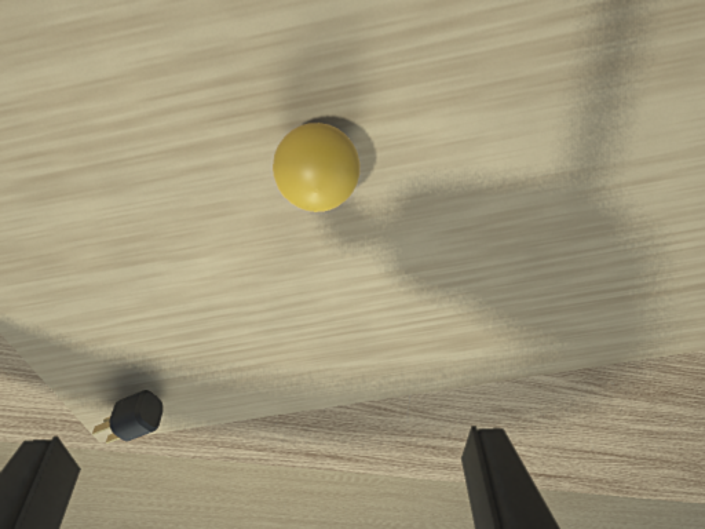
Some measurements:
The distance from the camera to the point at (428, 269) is 0.305 m.
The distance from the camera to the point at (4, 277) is 0.294 m.
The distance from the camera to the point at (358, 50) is 0.225 m.
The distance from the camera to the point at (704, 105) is 0.248 m.
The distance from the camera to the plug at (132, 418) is 0.343 m.
